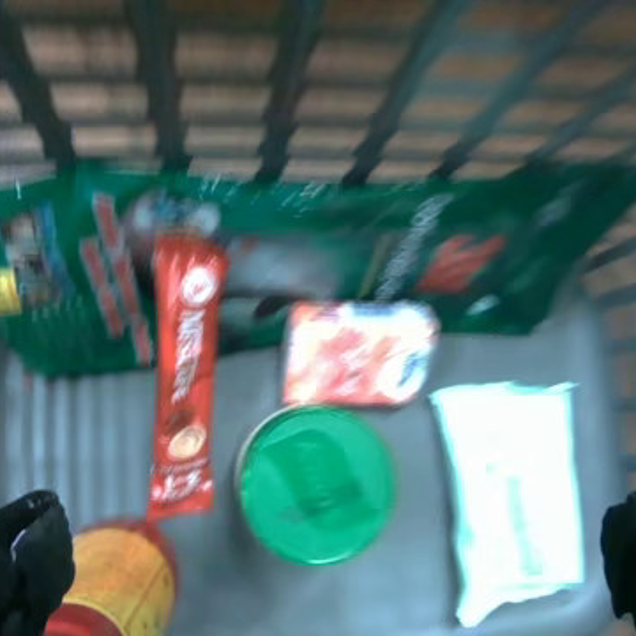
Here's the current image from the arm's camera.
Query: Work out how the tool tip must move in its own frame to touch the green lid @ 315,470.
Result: Left 12 mm, down 90 mm, forward 117 mm.
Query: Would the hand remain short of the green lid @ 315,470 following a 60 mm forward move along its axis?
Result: Yes.
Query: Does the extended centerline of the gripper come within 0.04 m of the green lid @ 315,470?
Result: No.
